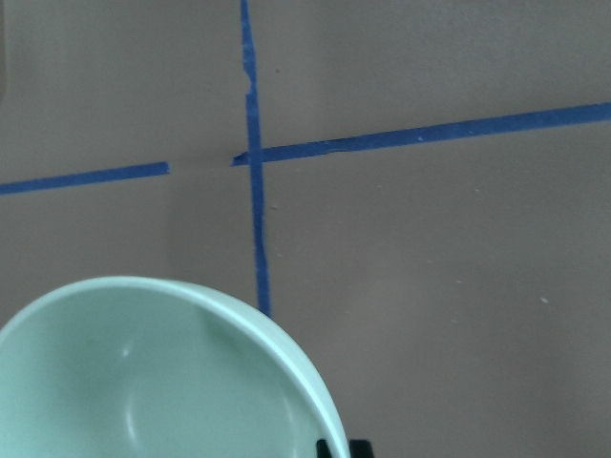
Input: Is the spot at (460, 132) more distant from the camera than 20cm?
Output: yes
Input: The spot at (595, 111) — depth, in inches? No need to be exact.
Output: 10in
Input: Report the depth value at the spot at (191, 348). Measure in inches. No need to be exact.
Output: 8in
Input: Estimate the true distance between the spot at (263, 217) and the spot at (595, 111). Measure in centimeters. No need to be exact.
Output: 21cm
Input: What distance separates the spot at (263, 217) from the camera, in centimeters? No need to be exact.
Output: 31cm
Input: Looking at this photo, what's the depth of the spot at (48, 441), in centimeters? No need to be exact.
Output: 18cm
